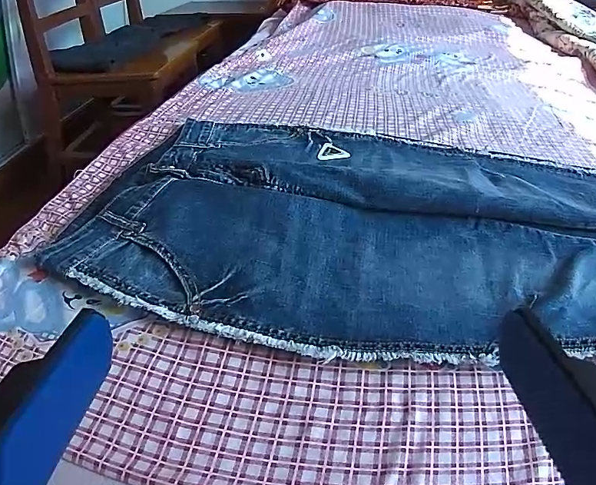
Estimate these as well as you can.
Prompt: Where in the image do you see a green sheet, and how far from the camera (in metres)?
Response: No green sheet in view

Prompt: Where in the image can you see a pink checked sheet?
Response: (304, 437)

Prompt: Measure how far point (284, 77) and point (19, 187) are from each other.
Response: 1.082 m

